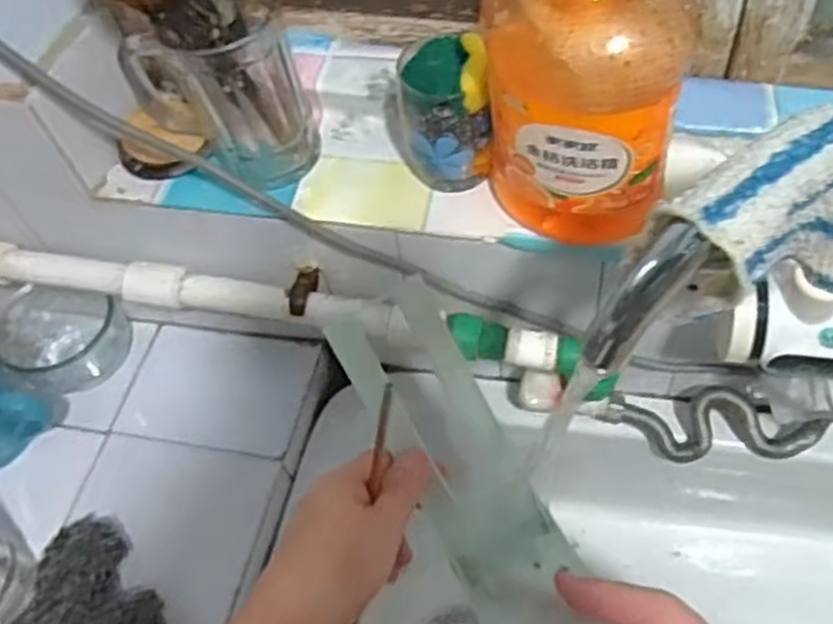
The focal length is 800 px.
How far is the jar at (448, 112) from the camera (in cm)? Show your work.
Endpoints: (437, 36), (453, 192)
Physical size ≈ 10.9 cm
Size in the image = sqrt((453 - 437)^2 + (192 - 36)^2) = 157 px
Depth = focal length * physical size / size in the image = 800 * 10.9 / 157 = 55.5 cm
